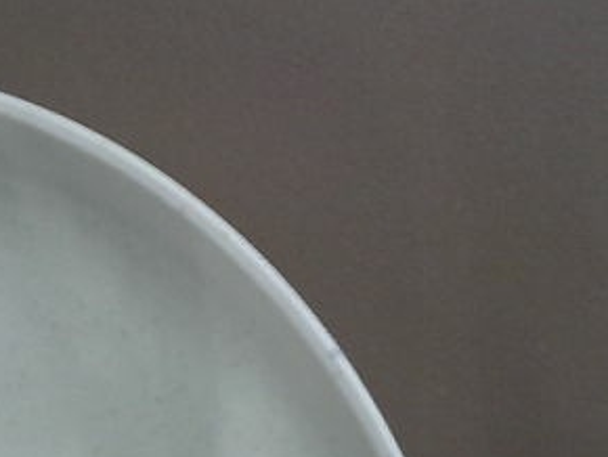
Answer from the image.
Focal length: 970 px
1. Pixel [468, 101] is how far from pixel [198, 357]? I need it in centimeters. Leave out the unit.
6.0
2. Between pixel [585, 409] and pixel [340, 363], which is nearer the lens?
pixel [340, 363]
3. What's the camera depth reading for pixel [256, 384]? I need it in centimeters. Leave out the unit.
15.3
4. Kindly provide the distance between pixel [256, 384] and pixel [340, 363]. I need it in centimeters. Leave out the unit.
2.3
5. Camera distance of pixel [292, 346]? I need it in centimeters. Leave out the unit.
14.3
6. Can you estimate how far pixel [292, 346] is from pixel [585, 409]? I need it in centimeters. Leave out the unit.
5.1
7. Estimate depth: pixel [198, 357]. I need it in centimeters. Leave out the unit.
15.6
